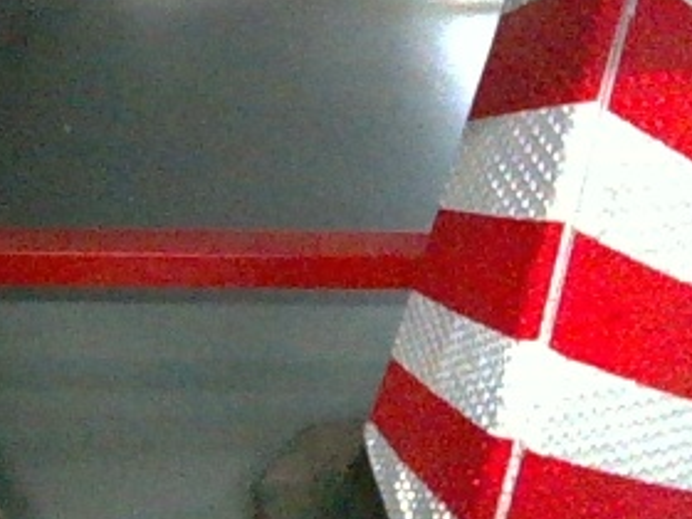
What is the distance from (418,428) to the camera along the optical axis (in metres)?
0.65

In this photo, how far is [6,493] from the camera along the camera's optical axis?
82.4 cm

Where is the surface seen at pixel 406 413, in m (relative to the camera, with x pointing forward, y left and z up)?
(0.674, -0.038, -0.102)

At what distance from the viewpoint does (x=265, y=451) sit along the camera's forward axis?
888 mm

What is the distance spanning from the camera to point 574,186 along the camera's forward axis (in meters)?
0.50

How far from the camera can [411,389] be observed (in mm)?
668

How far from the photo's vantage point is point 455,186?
0.61 metres

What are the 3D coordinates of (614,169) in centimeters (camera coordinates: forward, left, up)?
(49.0, -12.7, 4.4)

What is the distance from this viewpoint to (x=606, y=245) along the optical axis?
509 mm

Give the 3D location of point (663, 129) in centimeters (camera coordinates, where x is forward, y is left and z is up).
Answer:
(48.7, -14.9, 6.2)

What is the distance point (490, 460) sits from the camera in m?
0.57

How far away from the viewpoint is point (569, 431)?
0.56 m
